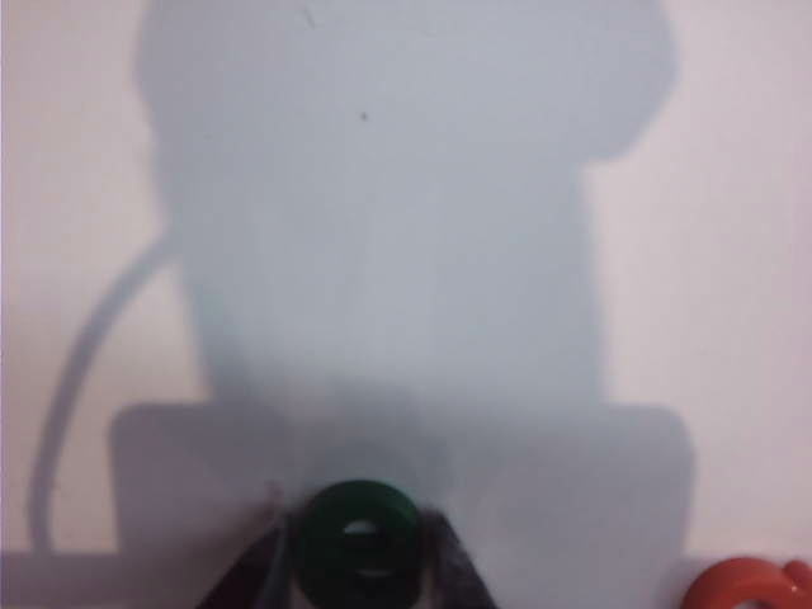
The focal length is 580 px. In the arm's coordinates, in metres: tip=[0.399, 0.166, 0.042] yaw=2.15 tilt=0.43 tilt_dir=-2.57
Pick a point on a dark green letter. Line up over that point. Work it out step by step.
Dark green letter: pixel (357, 541)
Spot straight below the gripper: (359, 527)
Error right in the image: about 0.000 m
Error up in the image: about -0.001 m
Image right, in the arm's axes = (cos(yaw), sin(yaw)) = (cos(2.15), sin(2.15)) = (-0.547, 0.837)
Image up, in the arm's axes = (-sin(yaw), cos(yaw)) = (-0.837, -0.547)
Move = error right * image right + error up * image up = 0.000 * (-0.547, 0.837) + (-0.001) * (-0.837, -0.547) = (0.001, 0.001) m
Goal = tip + move = (0.399, 0.166) + (0.001, 0.001) = (0.400, 0.167) m
Distance to move = sqrt(0.001^2 + 0.001^2) = 0.001 m
Already lined up (within 0.02 m)? 0.001 < 0.02, so yes
